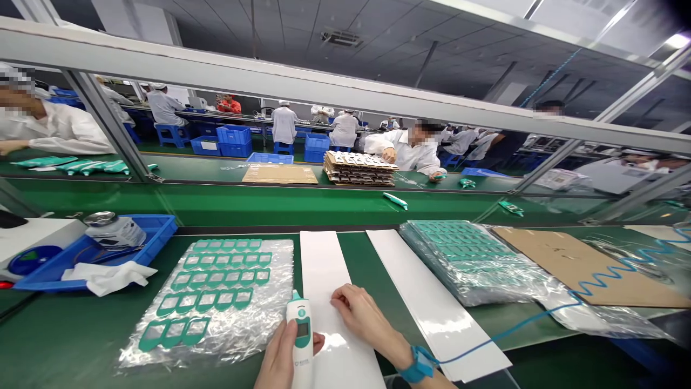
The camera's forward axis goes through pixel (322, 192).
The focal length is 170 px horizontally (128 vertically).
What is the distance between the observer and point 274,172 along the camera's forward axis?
92.1cm

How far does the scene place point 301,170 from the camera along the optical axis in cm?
101.3

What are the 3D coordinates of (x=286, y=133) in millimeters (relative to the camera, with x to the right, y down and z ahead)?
(-657, -1446, 3102)

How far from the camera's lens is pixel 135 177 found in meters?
0.667

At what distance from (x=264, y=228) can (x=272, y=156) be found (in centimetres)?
153.2

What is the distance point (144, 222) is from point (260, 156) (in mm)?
1503

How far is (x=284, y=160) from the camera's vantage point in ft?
6.045

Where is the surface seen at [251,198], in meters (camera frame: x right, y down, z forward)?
(-0.306, 0.038, 0.729)

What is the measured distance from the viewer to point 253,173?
0.886 m

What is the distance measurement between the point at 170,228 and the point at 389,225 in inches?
25.30

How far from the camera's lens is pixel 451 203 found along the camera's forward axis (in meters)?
1.216

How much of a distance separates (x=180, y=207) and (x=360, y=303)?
91.8 centimetres

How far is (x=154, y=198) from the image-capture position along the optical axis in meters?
0.773

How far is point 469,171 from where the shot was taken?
7.693ft

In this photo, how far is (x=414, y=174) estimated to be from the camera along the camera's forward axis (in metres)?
1.338

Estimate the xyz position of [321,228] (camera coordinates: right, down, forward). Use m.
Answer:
(-0.004, 0.154, 0.540)
